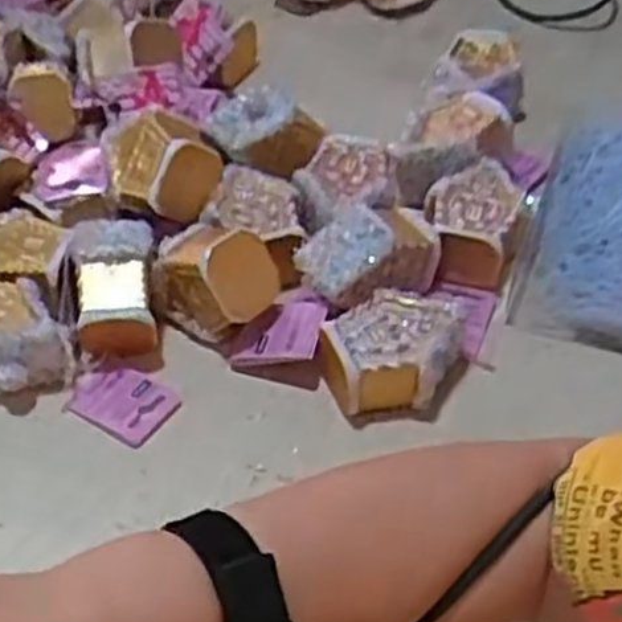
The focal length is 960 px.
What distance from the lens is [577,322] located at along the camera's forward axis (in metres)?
0.617

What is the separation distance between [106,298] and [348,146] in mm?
212

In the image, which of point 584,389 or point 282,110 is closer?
point 584,389

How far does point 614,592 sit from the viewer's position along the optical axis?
349 millimetres

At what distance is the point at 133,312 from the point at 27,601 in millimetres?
295

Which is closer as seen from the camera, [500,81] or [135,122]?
[135,122]

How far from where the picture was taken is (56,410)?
0.579 metres

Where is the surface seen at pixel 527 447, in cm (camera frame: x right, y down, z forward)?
(9.0, 5.8, 40.3)

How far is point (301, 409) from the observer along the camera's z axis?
1.903 ft

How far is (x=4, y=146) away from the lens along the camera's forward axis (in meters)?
0.654

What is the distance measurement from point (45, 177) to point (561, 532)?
0.456m

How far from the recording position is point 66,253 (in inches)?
23.59

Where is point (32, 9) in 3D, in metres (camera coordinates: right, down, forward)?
(-0.224, -0.239, 0.786)

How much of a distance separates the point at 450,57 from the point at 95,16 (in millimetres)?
274

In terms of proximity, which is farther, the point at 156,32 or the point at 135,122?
the point at 156,32

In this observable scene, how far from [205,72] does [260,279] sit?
0.848 feet

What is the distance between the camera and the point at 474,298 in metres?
0.649

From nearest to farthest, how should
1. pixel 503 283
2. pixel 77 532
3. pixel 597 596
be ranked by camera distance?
pixel 597 596 → pixel 77 532 → pixel 503 283

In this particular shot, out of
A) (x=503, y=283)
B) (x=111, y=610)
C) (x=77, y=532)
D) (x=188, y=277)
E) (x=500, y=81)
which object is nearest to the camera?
(x=111, y=610)

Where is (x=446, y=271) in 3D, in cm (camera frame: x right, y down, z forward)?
(8.8, -2.4, 64.2)

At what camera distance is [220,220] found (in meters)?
0.643

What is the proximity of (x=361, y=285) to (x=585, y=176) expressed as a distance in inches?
8.18

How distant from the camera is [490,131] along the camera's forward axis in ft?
2.284
